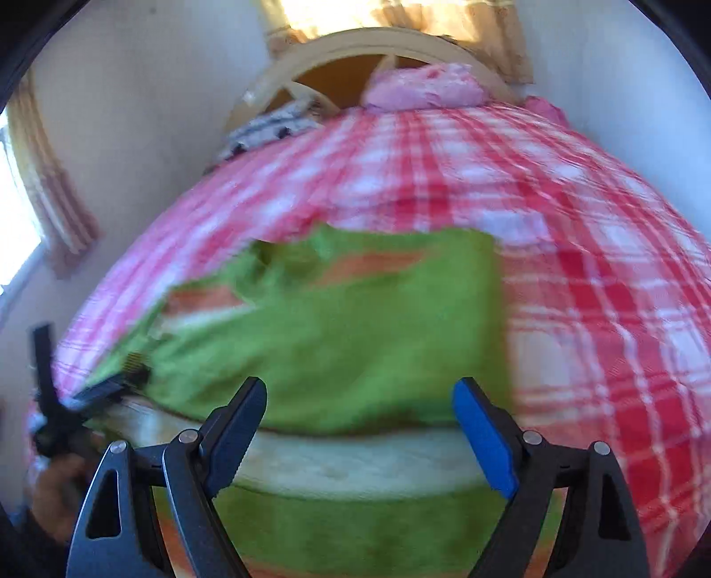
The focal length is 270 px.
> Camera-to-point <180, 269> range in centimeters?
approx. 37.2 centimetres
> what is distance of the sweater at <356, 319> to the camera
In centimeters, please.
approx. 19.0 centimetres
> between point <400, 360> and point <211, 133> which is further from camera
point <211, 133>
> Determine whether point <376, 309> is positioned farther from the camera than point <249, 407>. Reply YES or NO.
YES
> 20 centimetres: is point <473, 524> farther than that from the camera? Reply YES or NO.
NO
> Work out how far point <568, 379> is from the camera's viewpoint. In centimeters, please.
approx. 12.4 centimetres
